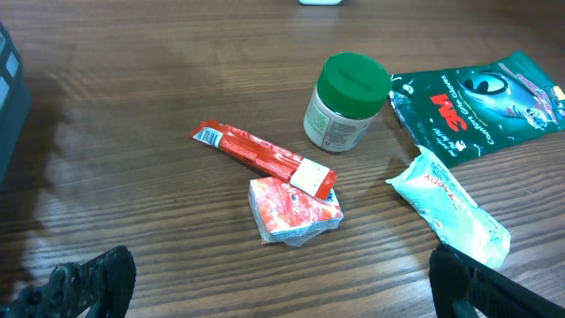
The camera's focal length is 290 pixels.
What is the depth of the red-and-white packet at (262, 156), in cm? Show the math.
Real size ≈ 2.6 cm
Edges: (257, 168), (270, 143)
Size in pixels = √((270 − 257)² + (168 − 143)²) = 28 px
Distance from the camera = focal length × real size ÷ size in pixels = 290 × 2.6 ÷ 28 = 26.9 cm
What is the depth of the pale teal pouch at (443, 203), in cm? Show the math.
Real size ≈ 12.4 cm
Edges: (409, 167), (500, 263)
Size in pixels = √((500 − 409)² + (263 − 167)²) = 132 px
Distance from the camera = focal length × real size ÷ size in pixels = 290 × 12.4 ÷ 132 = 27.2 cm
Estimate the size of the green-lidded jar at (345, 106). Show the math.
Real size ≈ 10.2 cm
Edges: (328, 151), (366, 55)
Size in pixels = √((366 − 328)² + (151 − 55)²) = 103 px
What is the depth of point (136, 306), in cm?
20.8
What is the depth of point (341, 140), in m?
0.295
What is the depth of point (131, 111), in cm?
29.9
